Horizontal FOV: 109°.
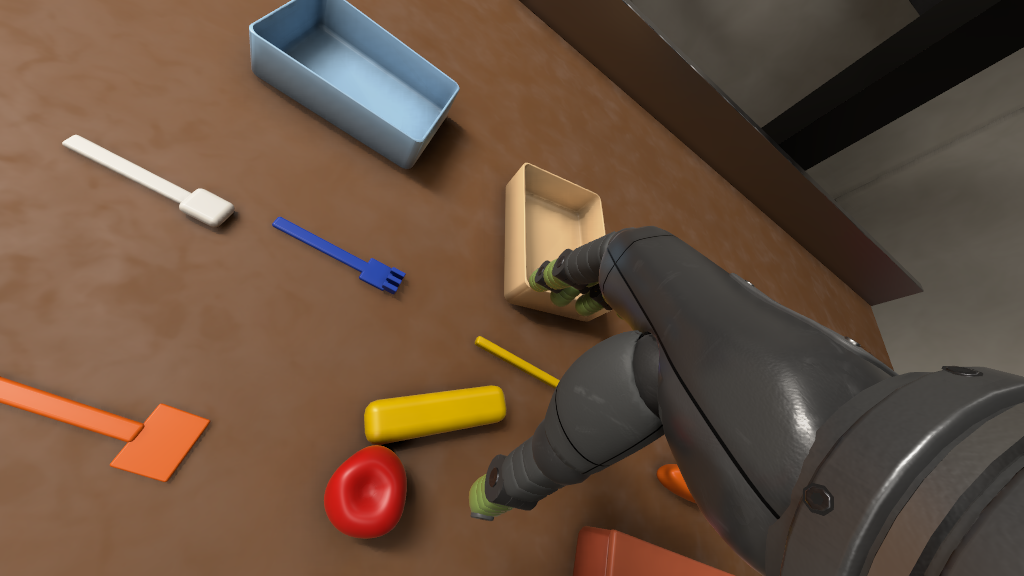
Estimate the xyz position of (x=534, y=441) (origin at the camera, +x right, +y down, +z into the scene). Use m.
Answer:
(0.008, 0.052, 0.123)

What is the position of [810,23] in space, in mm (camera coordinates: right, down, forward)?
(2594, -2298, 3182)

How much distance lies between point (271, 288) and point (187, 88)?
0.210 meters

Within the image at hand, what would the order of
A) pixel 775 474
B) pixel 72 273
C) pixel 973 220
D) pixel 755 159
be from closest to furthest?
pixel 775 474
pixel 72 273
pixel 755 159
pixel 973 220

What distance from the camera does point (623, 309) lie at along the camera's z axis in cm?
11.5

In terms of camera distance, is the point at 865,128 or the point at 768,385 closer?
the point at 768,385

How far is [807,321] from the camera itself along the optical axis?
0.077 m

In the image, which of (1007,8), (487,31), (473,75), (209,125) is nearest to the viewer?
(209,125)

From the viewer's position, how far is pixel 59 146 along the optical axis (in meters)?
0.272

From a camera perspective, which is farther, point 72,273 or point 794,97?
point 794,97

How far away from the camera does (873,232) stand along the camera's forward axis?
380.3cm

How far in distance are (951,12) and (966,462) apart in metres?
2.270

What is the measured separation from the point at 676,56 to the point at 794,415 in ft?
2.912

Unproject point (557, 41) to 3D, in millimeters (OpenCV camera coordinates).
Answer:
(94, -507, 753)

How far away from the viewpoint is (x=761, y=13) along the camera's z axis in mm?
3213

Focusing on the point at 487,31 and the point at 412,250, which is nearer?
the point at 412,250

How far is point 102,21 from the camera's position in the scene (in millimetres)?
322

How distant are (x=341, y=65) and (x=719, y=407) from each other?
52.4 cm

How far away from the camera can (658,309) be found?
0.096 meters

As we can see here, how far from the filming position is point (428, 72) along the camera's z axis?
0.454 metres

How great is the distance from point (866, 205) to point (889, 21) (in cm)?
178.2

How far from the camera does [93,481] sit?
8.60 inches

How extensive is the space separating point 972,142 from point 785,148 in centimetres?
354.2
